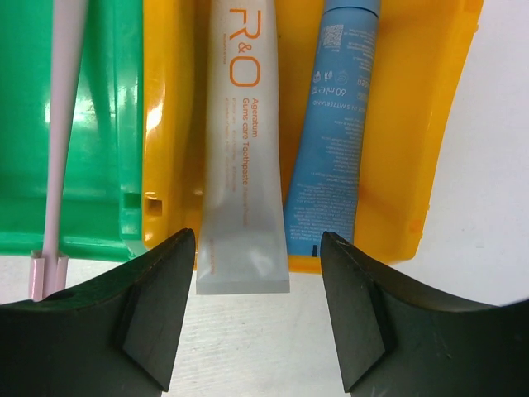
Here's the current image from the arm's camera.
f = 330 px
Along the approach direction, how far is the blue tube located at x=322, y=198 past the fingertips?
27 millimeters

Along the approach direction, how far is the tray located at x=425, y=35 past the fingertips?
A) 102 millimeters B) 72 millimeters C) 51 millimeters
C)

Would you say the tray located at x=425, y=35 is left or right of the gripper?
A) right B) left
A)

How far across, left or right, is the blue tube located at x=322, y=198 from the jaws?
A) left 34 millimeters B) right 34 millimeters
B)

